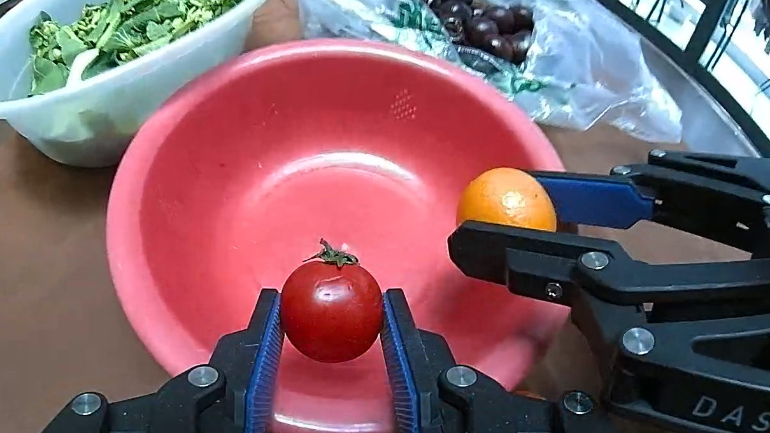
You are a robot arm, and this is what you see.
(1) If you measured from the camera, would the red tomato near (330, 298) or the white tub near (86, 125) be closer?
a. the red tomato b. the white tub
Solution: a.
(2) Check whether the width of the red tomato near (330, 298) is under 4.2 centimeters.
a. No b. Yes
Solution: b.
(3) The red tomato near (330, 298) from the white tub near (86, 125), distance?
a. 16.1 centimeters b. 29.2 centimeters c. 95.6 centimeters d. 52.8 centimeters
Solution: a.
